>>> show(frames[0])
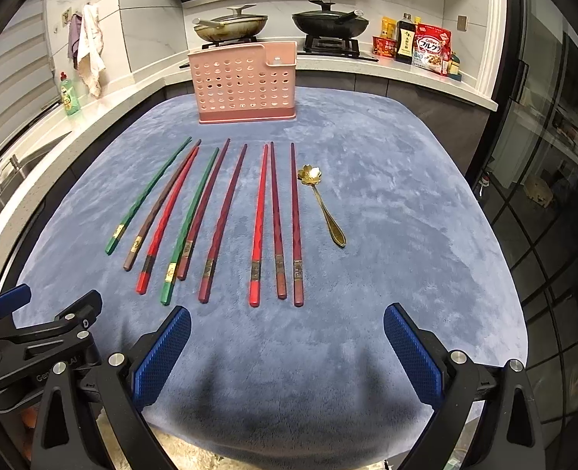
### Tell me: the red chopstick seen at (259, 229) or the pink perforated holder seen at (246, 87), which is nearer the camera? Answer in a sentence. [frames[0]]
The red chopstick is the nearer one.

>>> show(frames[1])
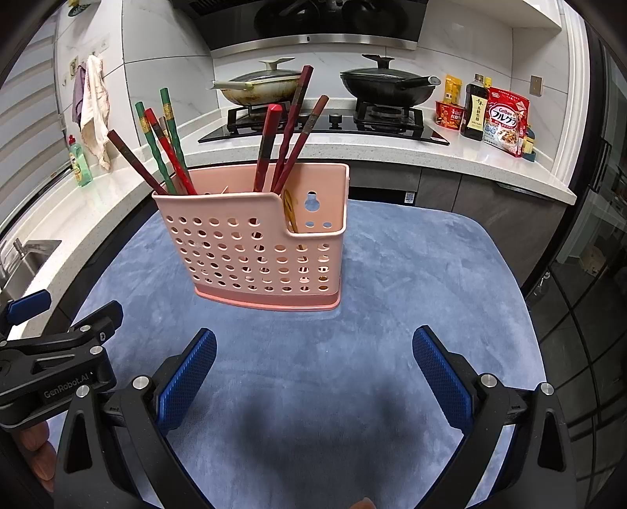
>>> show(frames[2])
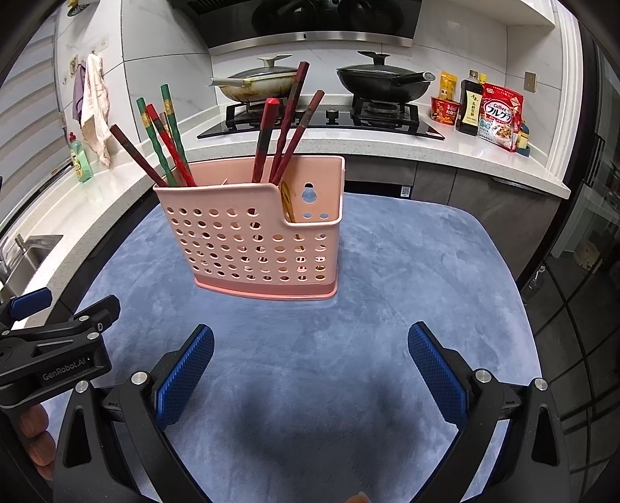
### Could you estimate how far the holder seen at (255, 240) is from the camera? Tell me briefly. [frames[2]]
Depth: 22.0 cm.

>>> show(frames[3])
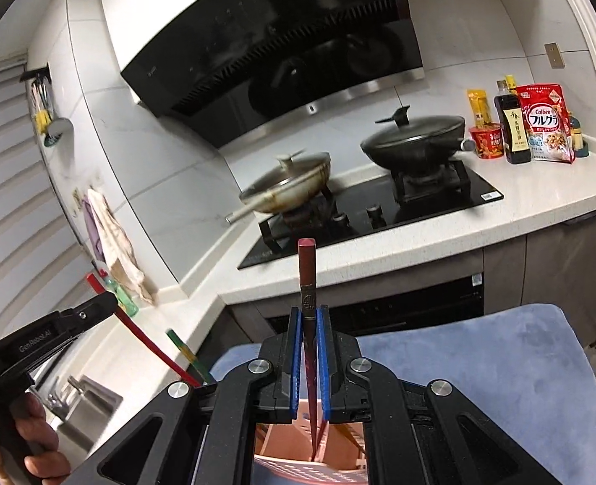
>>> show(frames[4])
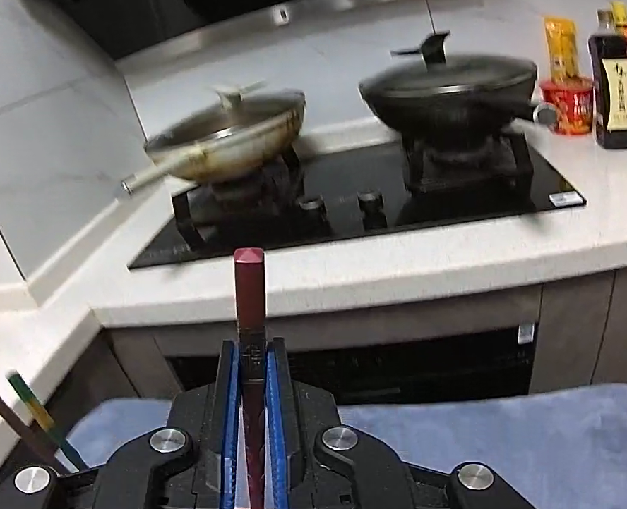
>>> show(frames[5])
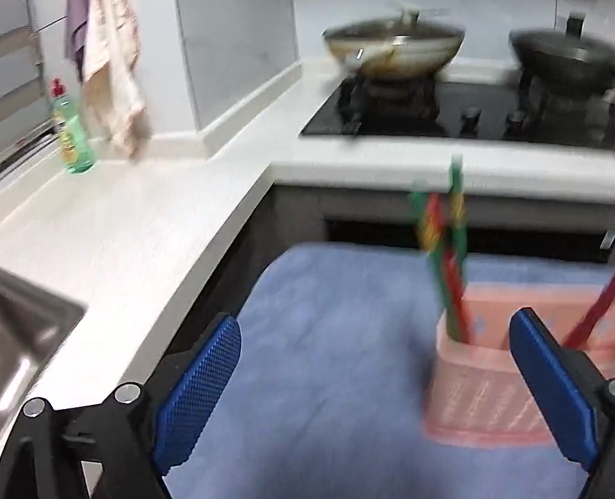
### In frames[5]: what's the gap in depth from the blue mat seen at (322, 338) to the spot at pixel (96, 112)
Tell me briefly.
22.5 cm, approximately.

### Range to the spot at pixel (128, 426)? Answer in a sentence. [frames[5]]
The camera is 6.9 cm from the spot at pixel (128, 426).

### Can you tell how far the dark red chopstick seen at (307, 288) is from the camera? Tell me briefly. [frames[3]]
Somewhere near 11.1 cm.

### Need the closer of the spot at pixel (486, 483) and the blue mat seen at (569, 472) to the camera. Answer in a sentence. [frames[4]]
Pretty sure it's the spot at pixel (486, 483).

